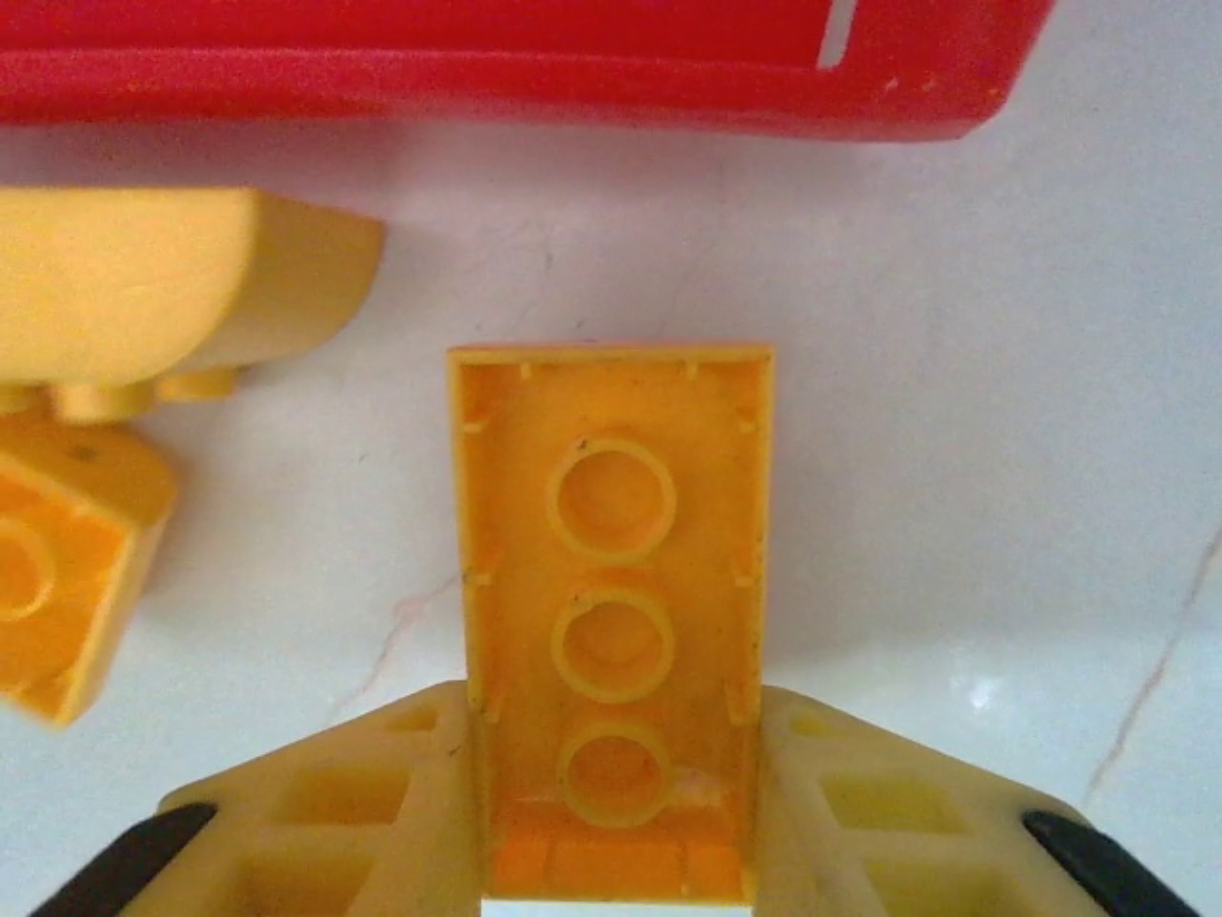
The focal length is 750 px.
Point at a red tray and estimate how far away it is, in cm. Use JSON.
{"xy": [812, 67], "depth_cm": 6.2}
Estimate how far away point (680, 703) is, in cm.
8.8
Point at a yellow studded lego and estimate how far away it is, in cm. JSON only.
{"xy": [86, 491], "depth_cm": 8.9}
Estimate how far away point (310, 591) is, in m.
0.113
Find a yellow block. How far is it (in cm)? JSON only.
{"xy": [613, 463], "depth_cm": 8.3}
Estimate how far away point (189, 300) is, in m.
0.074
